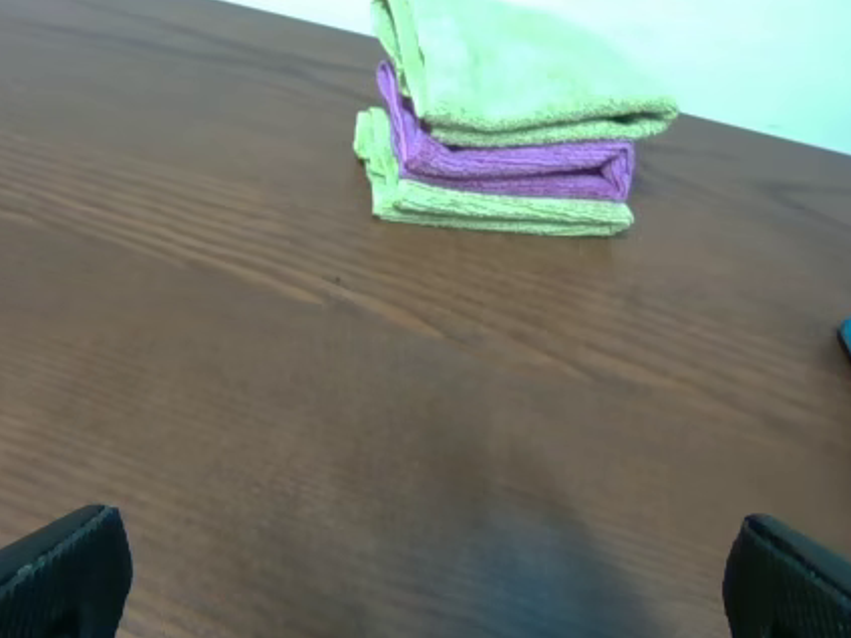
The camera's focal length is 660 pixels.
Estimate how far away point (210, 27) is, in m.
0.557
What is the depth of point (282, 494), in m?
0.252
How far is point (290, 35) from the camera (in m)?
0.567
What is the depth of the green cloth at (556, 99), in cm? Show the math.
Real span: about 16.6 cm
Edge pixels: (378, 36), (655, 134)
Apparent span = sqrt((655 - 378)^2 + (134 - 36)^2) = 294 px
Distance = focal length * real span / apparent span = 660 * 16.6 / 294 = 37.3 cm
